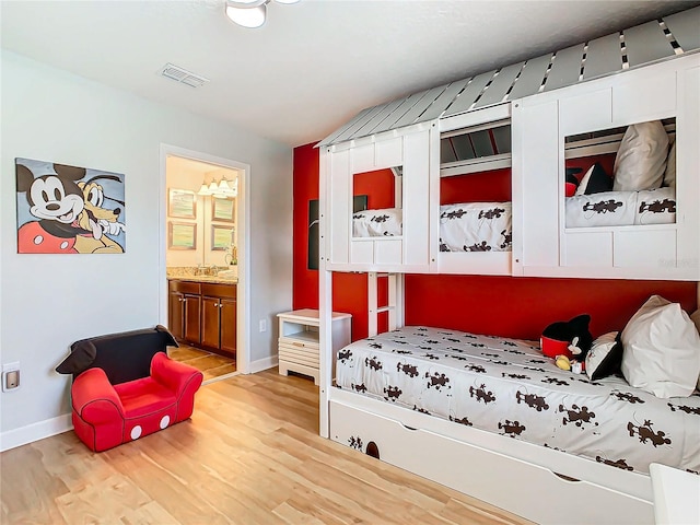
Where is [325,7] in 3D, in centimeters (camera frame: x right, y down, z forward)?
(-12, -126, 175)

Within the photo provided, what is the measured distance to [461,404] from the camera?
1.84m

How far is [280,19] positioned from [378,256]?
1.38 metres

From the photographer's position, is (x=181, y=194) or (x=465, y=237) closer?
(x=465, y=237)

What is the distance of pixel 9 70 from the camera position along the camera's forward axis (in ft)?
7.25

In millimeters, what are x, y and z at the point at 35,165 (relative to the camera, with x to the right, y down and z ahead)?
(-2042, -629, 2316)

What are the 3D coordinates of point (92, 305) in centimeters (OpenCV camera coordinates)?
(-188, 31, 260)

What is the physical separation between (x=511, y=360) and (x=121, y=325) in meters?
2.78

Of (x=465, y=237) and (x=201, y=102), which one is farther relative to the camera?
(x=201, y=102)

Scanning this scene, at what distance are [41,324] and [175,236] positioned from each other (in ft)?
9.52

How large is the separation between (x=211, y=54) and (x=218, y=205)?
3306 mm

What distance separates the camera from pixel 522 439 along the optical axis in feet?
5.49

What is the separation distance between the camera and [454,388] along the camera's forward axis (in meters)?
1.87

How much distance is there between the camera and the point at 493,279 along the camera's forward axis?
268 centimetres

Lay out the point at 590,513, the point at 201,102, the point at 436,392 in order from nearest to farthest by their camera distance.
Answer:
the point at 590,513, the point at 436,392, the point at 201,102

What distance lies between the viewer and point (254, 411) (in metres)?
2.79

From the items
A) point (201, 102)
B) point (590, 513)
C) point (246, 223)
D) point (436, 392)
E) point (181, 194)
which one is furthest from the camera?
point (181, 194)

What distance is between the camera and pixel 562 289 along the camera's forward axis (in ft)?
7.82

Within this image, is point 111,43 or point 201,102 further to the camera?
point 201,102

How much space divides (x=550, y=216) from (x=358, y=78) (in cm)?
157

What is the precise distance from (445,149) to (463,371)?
1633 millimetres

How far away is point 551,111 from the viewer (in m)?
1.67

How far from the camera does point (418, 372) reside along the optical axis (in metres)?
2.00
